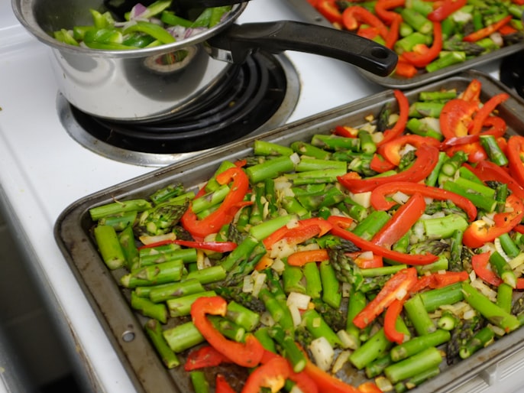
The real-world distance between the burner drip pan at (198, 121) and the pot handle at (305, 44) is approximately fourteen centimetres.
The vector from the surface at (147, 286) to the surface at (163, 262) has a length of two centimetres.
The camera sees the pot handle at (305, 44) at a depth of eighty-one centimetres.
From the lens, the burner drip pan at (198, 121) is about eighty-nine centimetres away.
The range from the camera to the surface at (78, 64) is seventy-nine centimetres.
